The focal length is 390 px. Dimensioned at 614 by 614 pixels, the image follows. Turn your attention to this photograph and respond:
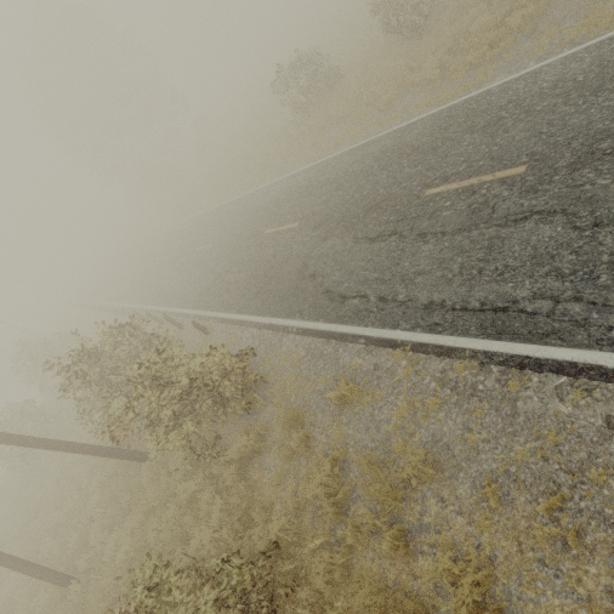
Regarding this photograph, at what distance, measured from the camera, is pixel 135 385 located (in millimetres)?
8076

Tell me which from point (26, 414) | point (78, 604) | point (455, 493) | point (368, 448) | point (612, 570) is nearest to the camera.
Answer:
point (612, 570)

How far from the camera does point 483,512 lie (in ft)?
16.3

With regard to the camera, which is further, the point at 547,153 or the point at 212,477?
the point at 212,477

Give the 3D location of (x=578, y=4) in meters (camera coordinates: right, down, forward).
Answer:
(6.73, -7.53, 9.26)

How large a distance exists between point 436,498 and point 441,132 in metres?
8.69

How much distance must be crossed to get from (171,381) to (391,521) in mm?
4760

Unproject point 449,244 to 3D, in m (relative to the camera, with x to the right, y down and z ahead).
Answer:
(2.78, -1.23, 7.52)

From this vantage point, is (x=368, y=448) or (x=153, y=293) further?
(x=153, y=293)

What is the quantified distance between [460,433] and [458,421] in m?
0.18

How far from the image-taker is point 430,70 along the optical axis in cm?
1173

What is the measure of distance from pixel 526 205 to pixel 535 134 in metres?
1.92

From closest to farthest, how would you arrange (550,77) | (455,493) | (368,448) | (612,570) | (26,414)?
(612,570) → (455,493) → (368,448) → (550,77) → (26,414)

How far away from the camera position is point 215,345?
12.9 meters

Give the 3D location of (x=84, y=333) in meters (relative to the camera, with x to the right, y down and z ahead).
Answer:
(-16.72, 1.89, 29.25)

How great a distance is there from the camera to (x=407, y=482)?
19.3 feet

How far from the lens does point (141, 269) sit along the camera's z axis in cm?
2834

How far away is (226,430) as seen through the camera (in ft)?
32.6

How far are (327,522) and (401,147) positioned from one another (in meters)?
9.66

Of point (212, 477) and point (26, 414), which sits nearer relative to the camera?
point (212, 477)

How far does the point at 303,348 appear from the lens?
31.0 feet
